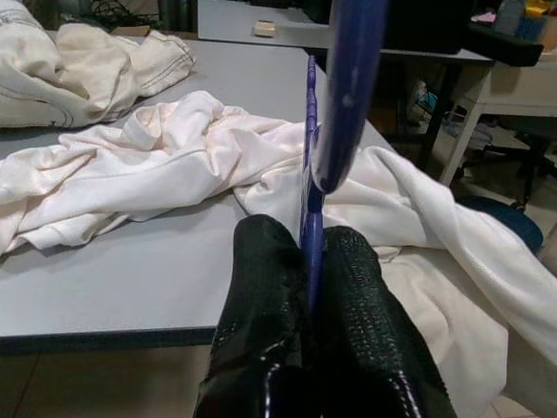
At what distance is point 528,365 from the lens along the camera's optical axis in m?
0.238

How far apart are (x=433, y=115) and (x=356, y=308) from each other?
1.116 m

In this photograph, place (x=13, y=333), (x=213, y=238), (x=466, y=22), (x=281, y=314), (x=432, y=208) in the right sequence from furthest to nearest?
(x=466, y=22), (x=213, y=238), (x=432, y=208), (x=13, y=333), (x=281, y=314)

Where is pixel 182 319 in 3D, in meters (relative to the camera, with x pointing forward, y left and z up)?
(0.218, 0.055, -0.063)

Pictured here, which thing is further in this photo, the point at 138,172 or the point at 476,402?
the point at 138,172

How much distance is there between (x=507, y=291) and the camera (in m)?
0.219

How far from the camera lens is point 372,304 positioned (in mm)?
65

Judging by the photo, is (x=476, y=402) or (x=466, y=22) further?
(x=466, y=22)

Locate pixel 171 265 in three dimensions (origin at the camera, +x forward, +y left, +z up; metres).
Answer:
(0.251, 0.071, -0.037)

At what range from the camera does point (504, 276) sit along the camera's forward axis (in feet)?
0.725

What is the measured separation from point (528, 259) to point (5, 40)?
0.451 metres

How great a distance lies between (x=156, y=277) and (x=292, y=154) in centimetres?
15.1

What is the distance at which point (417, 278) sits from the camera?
0.245 metres

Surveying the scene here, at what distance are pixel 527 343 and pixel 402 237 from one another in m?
0.097

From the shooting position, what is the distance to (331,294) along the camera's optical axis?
0.070m

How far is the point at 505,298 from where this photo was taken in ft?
0.724

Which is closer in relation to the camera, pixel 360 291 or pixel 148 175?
pixel 360 291

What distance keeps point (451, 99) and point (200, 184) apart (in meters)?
1.025

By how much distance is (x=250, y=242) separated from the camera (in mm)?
83

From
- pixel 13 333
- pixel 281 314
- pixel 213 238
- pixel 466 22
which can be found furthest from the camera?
pixel 466 22

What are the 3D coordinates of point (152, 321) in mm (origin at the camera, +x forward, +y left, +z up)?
(214, 71, -63)

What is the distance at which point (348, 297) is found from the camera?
0.067 metres
